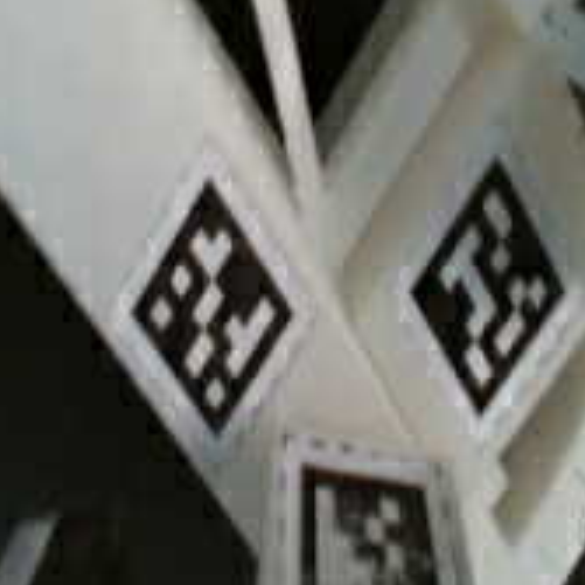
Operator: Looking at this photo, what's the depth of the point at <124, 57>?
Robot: 96 mm
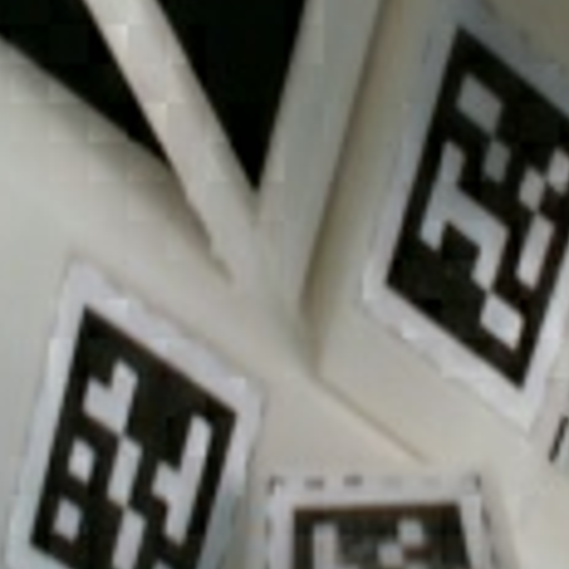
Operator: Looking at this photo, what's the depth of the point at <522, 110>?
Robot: 92 mm
